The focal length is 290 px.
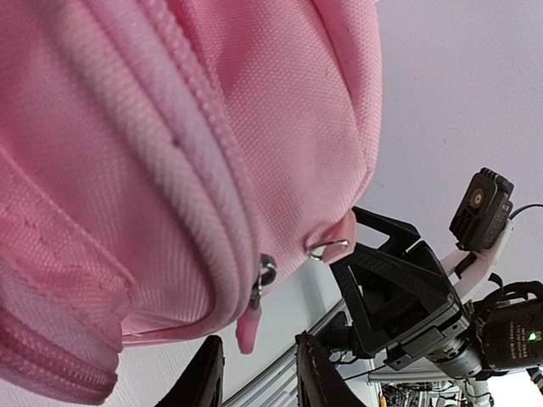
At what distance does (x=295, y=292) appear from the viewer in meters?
0.618

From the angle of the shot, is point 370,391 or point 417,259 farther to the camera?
point 370,391

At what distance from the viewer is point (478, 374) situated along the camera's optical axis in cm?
18.2

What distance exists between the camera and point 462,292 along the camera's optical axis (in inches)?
6.55

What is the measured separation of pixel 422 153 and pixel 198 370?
0.716m

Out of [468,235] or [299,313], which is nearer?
[468,235]

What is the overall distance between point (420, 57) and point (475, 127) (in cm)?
22.3

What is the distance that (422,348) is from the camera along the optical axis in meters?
0.153

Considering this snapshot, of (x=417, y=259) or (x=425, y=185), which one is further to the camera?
(x=425, y=185)

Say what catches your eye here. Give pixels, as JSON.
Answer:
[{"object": "metal ring", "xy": [321, 248]}]

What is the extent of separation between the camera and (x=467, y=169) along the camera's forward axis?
0.567m

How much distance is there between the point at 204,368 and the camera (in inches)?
2.67

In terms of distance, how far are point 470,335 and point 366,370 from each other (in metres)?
0.728

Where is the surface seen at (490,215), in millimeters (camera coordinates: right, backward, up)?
(152, -153, -12)

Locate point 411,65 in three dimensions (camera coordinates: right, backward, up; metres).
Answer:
(0.372, -0.617, 0.336)

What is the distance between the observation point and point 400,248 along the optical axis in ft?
0.713

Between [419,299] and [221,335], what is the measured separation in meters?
0.372

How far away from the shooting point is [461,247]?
177 millimetres
